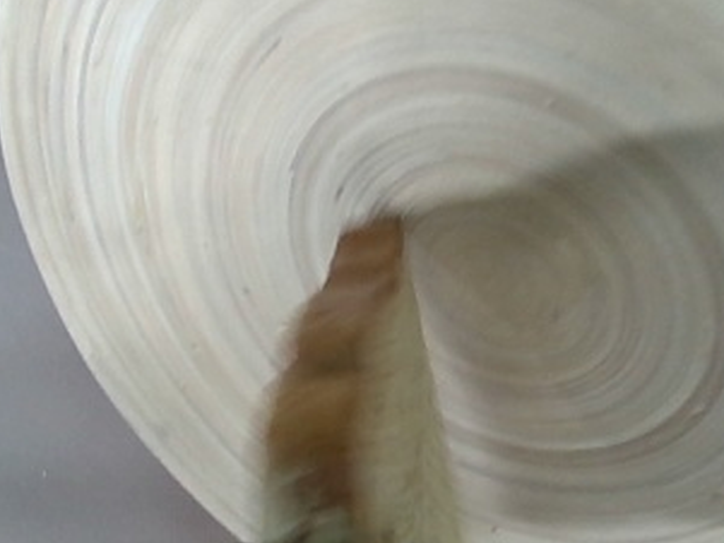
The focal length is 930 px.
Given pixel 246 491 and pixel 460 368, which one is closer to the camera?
pixel 460 368

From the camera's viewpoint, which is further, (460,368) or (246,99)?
(460,368)

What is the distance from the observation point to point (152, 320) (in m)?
0.32

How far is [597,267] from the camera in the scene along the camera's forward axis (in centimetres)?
24.2

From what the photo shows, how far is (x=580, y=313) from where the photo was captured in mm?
253

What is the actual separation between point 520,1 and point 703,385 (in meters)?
0.11

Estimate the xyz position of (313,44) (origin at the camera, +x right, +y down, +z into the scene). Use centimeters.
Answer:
(-1.2, -5.9, 24.0)

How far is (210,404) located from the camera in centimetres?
33.4

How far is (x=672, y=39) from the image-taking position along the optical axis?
19.0 centimetres

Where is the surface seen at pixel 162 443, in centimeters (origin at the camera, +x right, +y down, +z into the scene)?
(-7.4, 6.4, 34.8)

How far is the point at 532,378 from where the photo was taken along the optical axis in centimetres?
27.4

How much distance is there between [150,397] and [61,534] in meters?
0.19

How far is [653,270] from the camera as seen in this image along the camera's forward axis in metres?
0.23

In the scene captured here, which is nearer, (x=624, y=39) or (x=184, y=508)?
(x=624, y=39)

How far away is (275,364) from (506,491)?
0.288 feet

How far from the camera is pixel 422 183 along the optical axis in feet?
0.84

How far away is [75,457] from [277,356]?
0.556ft
